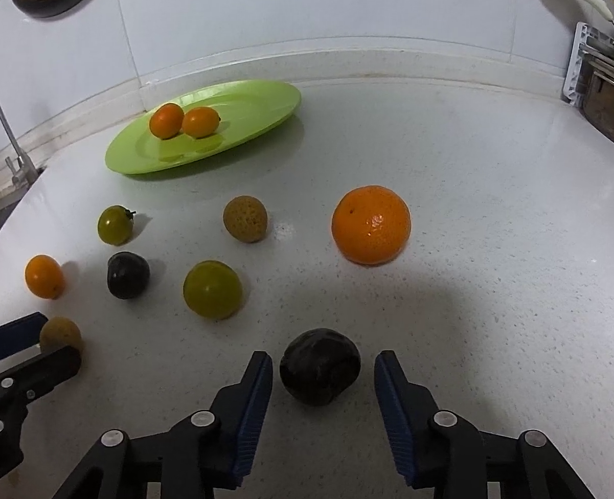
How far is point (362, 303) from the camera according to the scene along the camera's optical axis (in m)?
0.149

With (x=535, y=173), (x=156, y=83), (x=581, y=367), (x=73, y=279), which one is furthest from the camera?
(x=156, y=83)

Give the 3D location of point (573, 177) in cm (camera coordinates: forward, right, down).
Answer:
(21.8, 25.5, -7.7)

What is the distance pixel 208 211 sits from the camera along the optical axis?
21.4 cm

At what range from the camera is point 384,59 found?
0.384 metres

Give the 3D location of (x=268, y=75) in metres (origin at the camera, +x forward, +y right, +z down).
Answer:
(0.398, -0.057, -0.249)

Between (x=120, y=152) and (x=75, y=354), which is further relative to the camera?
(x=120, y=152)

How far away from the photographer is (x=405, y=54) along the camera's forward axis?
0.377 meters

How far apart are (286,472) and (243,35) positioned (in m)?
0.476

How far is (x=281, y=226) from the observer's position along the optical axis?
7.63 inches

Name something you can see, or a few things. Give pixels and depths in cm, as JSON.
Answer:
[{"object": "dark plum", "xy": [319, 365], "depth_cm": 10.3}]

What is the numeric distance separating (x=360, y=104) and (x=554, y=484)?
362 mm

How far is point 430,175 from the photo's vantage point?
0.721ft

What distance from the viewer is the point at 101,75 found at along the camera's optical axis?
365 millimetres

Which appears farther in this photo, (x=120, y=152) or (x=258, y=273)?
(x=120, y=152)

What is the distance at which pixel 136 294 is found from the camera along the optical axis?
0.168m

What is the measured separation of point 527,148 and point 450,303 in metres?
0.229

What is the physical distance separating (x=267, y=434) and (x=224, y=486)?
0.178ft
